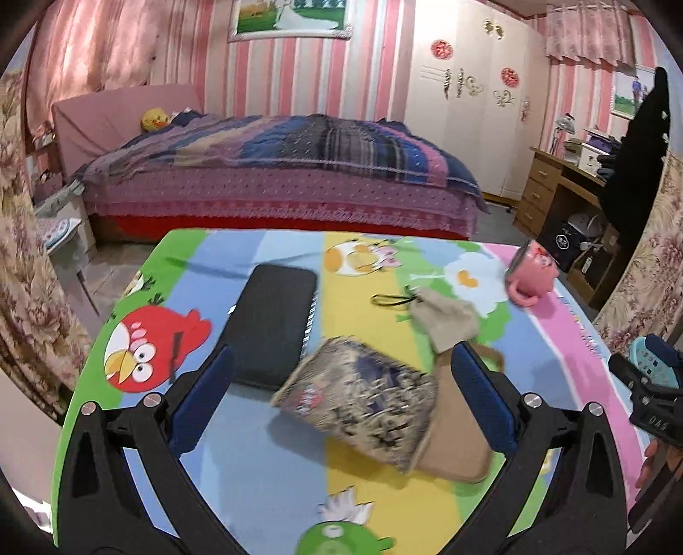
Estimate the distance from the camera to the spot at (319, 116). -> 7.5 feet
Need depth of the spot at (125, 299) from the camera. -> 0.8 feet
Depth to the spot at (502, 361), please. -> 0.8 feet
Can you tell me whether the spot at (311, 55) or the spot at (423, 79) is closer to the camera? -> the spot at (423, 79)
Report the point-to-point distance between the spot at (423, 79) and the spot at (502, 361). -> 7.8 feet
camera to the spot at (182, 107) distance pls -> 6.3 feet
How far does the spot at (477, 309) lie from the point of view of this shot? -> 1.0 feet
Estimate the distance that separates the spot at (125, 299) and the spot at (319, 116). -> 8.5 feet
